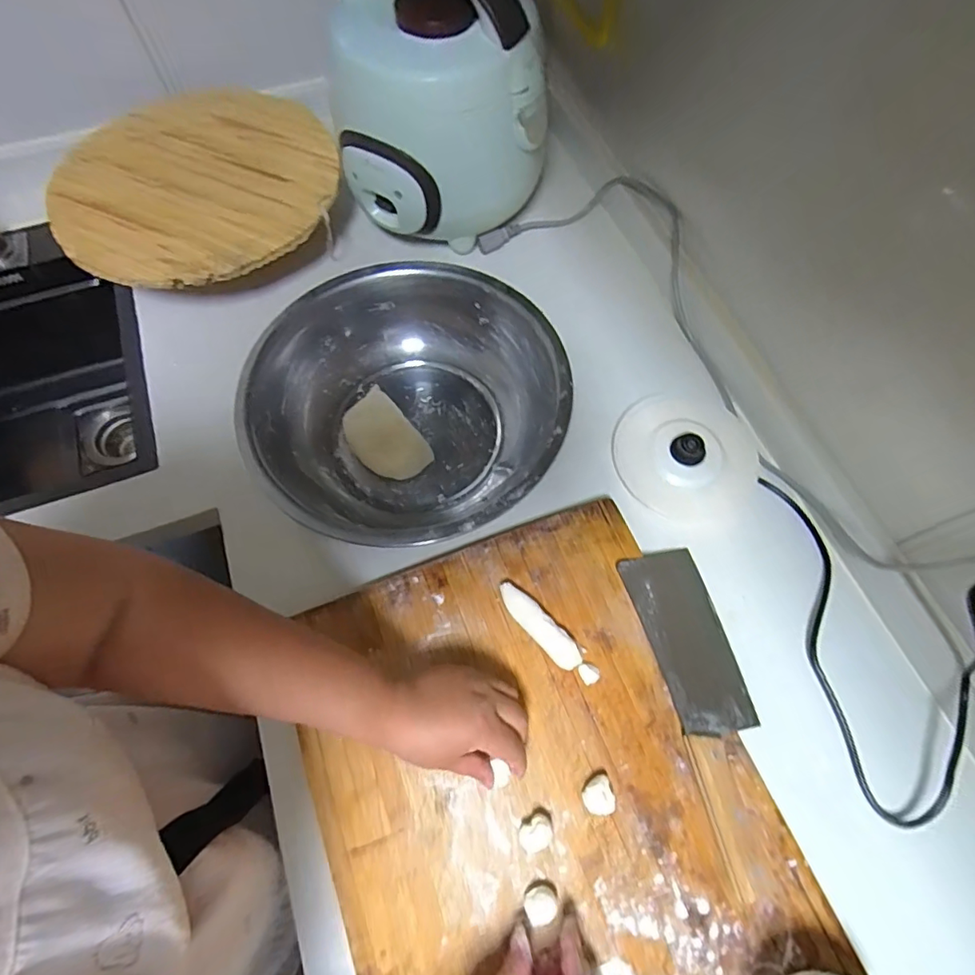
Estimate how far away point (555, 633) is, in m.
0.47
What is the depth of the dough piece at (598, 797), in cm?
42.8
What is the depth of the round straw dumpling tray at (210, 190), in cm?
64.7
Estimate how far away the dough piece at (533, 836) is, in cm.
41.8
